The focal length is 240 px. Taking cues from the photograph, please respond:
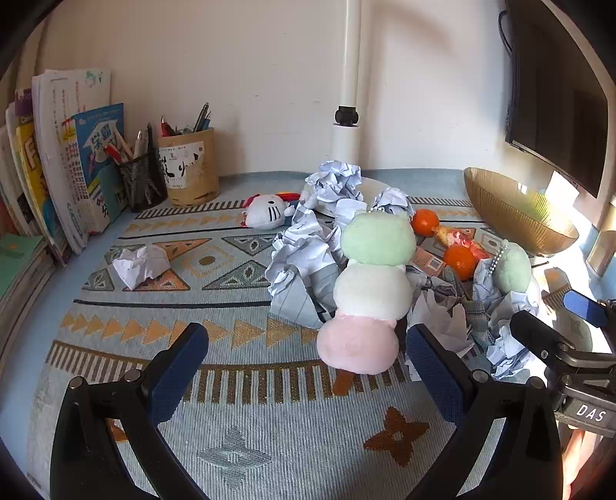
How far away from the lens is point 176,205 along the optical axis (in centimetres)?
34.7

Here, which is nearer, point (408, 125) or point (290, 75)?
point (290, 75)

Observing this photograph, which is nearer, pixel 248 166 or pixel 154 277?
pixel 154 277

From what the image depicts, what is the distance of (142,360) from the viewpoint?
0.142m

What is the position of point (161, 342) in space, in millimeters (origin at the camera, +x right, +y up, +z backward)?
(-117, -70, -158)

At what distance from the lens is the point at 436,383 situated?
0.235 ft

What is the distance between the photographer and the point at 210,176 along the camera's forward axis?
347mm

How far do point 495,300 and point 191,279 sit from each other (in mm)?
295

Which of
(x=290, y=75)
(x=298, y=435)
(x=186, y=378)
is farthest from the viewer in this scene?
(x=290, y=75)

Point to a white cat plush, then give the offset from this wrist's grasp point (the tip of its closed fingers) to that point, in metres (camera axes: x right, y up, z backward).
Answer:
[267, 215], offset (-0.043, 0.082, -0.136)

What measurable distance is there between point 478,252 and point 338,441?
0.769 feet

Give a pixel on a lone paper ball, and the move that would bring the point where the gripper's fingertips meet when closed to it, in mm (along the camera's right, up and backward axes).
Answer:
(141, 265), offset (-152, 27, -51)

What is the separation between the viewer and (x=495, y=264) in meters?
0.155

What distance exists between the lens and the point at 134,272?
17.9cm

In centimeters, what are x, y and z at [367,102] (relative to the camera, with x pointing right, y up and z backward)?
(11.5, 28.5, -35.9)

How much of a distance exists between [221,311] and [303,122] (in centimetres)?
34.9

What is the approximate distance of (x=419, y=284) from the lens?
0.158m

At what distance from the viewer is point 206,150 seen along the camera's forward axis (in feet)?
1.041

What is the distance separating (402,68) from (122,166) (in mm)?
541
